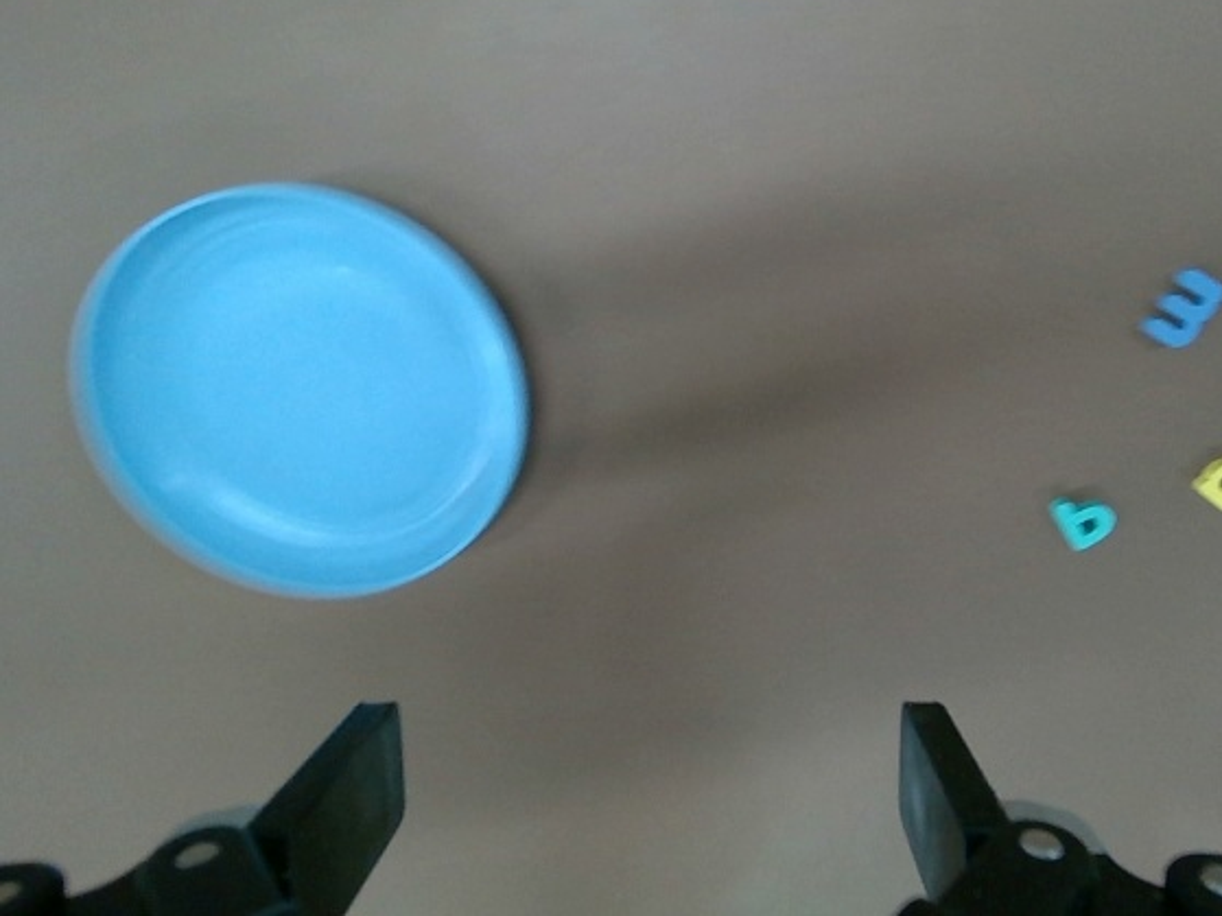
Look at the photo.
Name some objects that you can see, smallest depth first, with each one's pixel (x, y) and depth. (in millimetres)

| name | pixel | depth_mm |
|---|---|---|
| blue plate | [296, 390] | 401 |
| blue letter | [1085, 525] | 454 |

